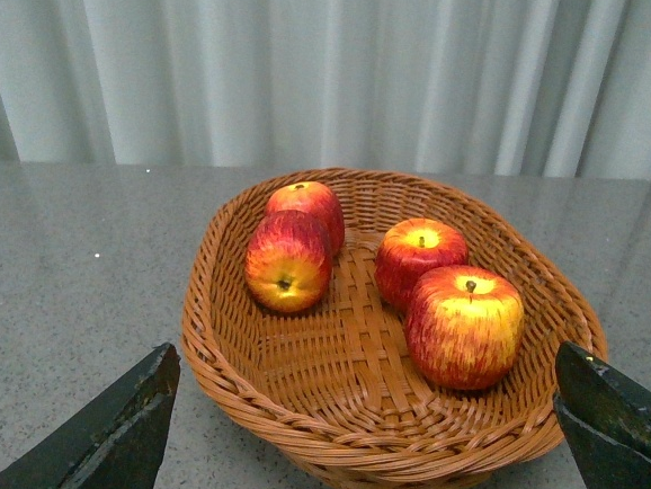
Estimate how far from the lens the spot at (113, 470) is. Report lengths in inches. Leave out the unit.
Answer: 2.8
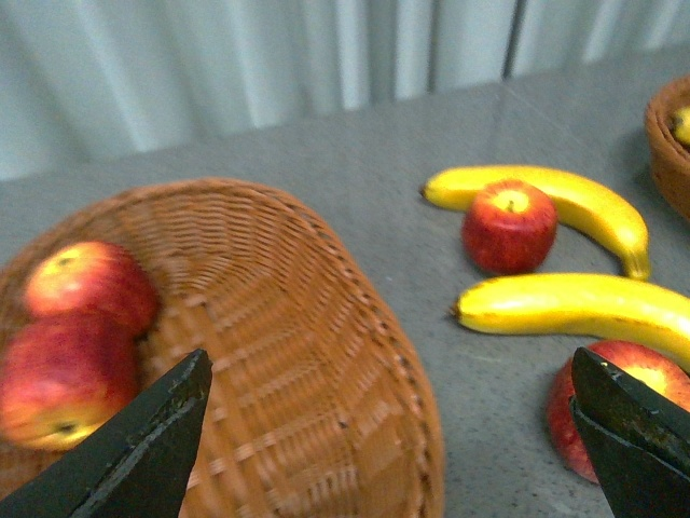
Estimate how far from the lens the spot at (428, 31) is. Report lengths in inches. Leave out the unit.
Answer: 21.2
